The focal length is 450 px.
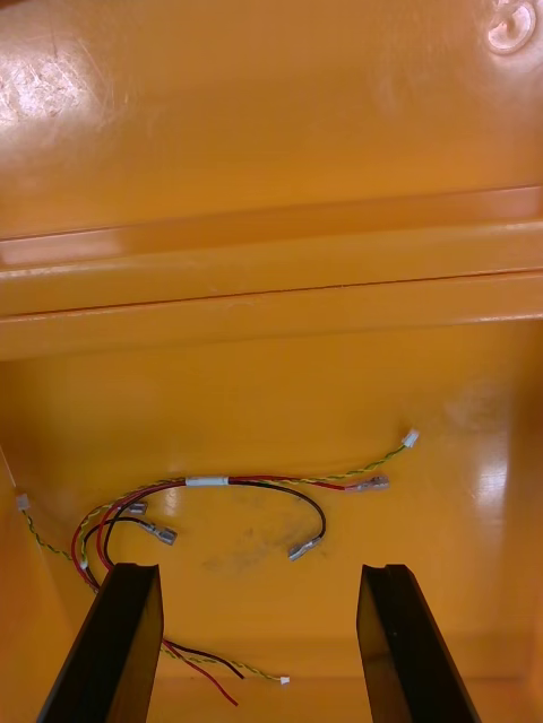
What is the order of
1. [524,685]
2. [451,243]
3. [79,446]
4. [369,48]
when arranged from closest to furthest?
1. [451,243]
2. [369,48]
3. [79,446]
4. [524,685]

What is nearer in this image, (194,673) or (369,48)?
(369,48)

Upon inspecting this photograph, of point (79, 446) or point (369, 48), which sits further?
point (79, 446)

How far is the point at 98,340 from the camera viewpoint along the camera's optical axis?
145 millimetres

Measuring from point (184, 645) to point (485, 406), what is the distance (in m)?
0.245

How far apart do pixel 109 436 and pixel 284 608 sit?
154 mm

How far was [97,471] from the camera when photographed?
243mm

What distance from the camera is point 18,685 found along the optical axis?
25.1 cm

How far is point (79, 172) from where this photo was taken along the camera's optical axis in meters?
0.185

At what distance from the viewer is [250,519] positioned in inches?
9.86

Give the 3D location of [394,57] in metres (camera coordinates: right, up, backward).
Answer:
(0.049, 0.113, -0.164)

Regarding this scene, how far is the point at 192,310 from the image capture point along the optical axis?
0.458ft

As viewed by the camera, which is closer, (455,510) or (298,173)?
(298,173)

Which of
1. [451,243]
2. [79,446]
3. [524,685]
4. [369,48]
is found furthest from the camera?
[524,685]

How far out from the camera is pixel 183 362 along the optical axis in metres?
0.216

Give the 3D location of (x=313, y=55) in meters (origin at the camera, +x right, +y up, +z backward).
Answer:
(0.019, 0.114, -0.165)

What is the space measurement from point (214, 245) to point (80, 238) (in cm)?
7.6

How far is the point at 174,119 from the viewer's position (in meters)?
0.176

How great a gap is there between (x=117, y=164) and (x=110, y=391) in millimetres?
106

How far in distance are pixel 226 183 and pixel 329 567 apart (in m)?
0.217

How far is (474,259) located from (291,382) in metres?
0.108

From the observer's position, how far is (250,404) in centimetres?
22.3

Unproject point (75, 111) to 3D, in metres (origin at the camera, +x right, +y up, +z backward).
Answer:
(-0.074, 0.100, -0.176)
